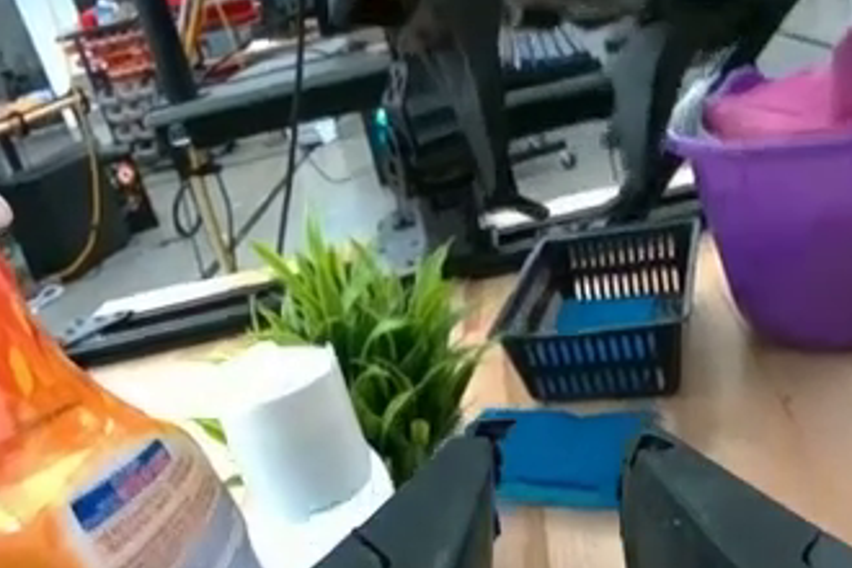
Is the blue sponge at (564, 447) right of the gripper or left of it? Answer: From what I can see, right.
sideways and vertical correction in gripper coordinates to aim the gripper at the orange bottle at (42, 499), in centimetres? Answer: Move 10.6 cm left and 4.5 cm down.
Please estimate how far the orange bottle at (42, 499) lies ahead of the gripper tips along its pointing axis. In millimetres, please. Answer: 60 mm from the fingertips.
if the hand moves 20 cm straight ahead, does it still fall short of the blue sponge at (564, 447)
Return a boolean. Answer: True
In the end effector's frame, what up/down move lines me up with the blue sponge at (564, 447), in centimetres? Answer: Move 15.2 cm down.
